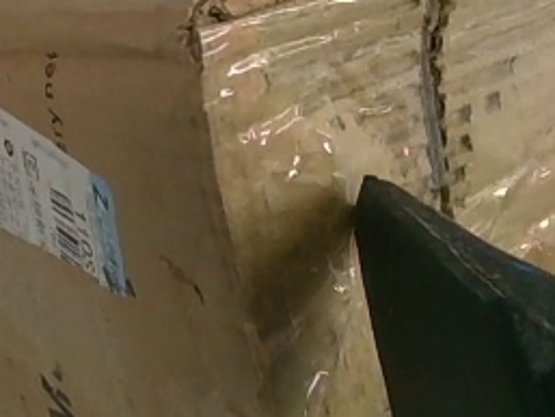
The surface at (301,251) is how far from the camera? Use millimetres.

147 mm

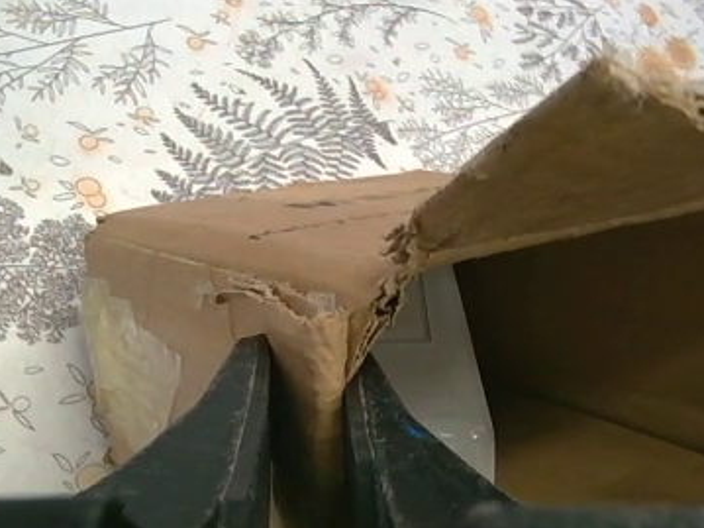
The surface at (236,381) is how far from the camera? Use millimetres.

118 mm

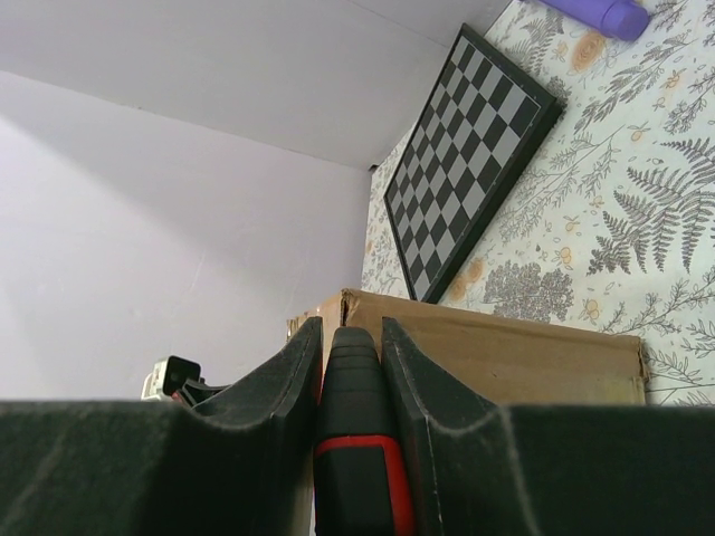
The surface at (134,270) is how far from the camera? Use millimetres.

821 mm

